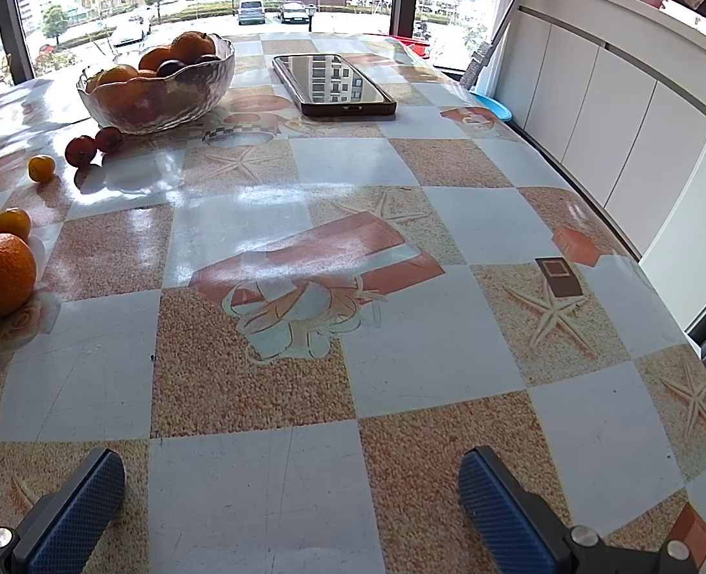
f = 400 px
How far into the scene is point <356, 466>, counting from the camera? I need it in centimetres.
I'd say 10.9 cm.

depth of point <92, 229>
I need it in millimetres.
Point <92, 229> sits about 170 mm away.

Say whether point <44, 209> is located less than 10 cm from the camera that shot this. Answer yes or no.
No.

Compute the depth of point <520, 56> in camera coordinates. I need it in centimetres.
That's 146.5 cm.

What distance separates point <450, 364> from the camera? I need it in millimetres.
Somewhere near 138 mm.

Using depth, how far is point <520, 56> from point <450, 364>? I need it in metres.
About 1.866 m apart.

